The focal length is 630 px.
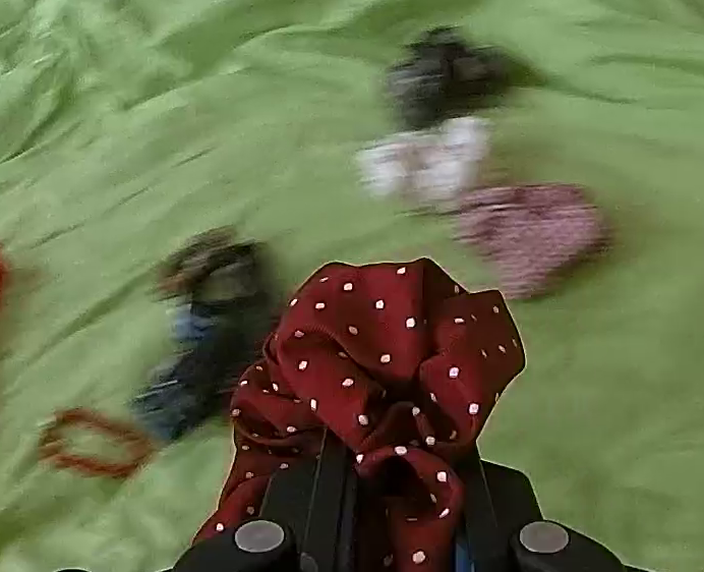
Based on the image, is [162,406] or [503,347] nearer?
[503,347]

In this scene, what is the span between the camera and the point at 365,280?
0.111 m

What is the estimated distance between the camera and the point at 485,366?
0.330 feet

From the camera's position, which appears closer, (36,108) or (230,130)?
(230,130)

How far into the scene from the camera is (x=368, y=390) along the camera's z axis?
9.8cm

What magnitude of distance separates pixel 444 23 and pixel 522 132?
176 millimetres

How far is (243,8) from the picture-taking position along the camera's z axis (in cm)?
58.3

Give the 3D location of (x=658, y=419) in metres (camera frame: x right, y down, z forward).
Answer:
(0.142, 0.064, 0.263)

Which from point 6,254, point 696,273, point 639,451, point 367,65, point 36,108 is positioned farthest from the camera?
point 36,108

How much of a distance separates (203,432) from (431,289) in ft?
0.807

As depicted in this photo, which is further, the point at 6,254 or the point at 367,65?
the point at 367,65

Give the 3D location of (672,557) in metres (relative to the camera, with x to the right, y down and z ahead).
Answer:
(0.127, 0.112, 0.212)

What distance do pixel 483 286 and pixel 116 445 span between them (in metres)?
0.229

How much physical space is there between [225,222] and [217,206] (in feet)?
0.085

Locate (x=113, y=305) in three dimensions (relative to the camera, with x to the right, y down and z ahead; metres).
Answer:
(-0.165, 0.015, 0.411)

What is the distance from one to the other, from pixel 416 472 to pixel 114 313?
358 millimetres

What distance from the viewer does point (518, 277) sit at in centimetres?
32.4

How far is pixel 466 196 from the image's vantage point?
37.3cm

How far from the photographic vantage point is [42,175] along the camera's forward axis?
1.932 ft

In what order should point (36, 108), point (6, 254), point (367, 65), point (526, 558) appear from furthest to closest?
point (36, 108) > point (367, 65) > point (6, 254) > point (526, 558)

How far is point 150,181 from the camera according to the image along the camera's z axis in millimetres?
519

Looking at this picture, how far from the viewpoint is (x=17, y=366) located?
38.9cm

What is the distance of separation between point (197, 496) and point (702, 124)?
1.333 ft
